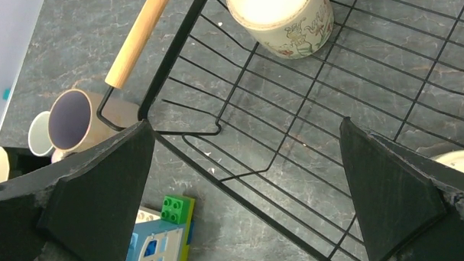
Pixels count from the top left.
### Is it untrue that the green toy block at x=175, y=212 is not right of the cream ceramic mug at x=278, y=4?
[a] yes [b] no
b

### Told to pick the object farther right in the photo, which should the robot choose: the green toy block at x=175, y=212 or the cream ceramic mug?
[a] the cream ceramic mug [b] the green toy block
a

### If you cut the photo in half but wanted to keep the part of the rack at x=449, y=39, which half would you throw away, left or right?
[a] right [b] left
b

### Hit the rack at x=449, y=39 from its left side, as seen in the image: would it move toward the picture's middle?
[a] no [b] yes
a

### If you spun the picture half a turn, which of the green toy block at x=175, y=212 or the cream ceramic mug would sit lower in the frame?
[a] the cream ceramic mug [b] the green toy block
a

